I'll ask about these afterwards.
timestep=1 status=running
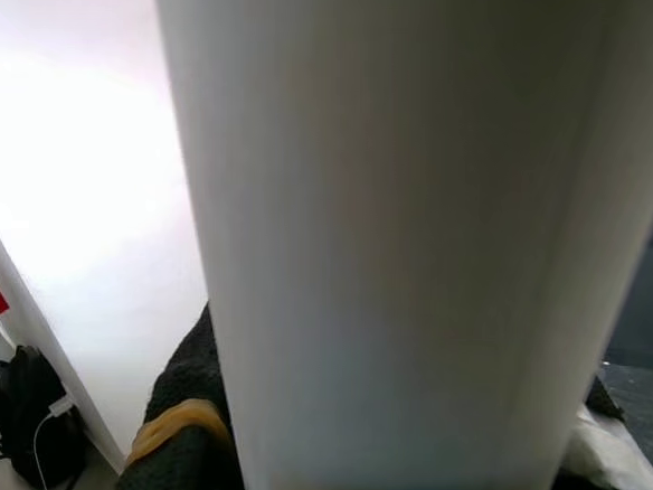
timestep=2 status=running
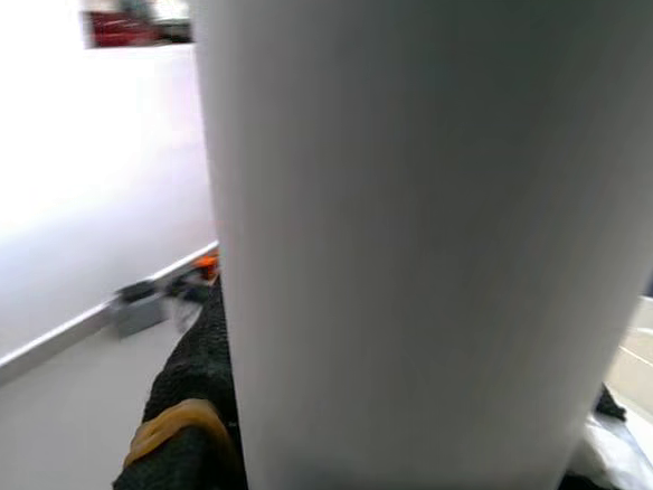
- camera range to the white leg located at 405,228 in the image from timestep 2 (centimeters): 4.7
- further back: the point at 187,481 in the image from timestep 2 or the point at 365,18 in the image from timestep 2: point at 187,481 in the image from timestep 2
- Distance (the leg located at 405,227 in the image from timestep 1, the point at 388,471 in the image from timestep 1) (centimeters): 3.7
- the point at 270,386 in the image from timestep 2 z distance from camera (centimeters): 5.8
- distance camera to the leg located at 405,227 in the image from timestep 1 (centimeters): 5.2
